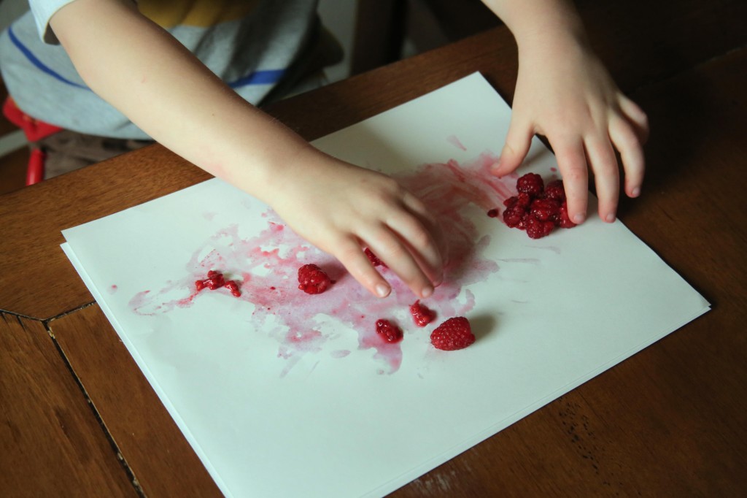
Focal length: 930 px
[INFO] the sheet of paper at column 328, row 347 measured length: 11.4 inches.
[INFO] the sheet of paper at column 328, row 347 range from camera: 18.7 inches.
